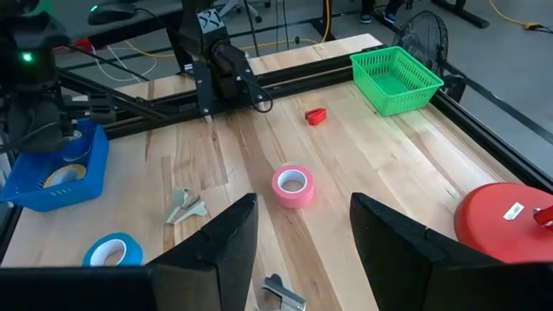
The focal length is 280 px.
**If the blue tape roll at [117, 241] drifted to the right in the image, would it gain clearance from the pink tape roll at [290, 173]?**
no

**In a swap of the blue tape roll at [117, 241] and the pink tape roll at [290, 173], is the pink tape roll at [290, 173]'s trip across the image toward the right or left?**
left

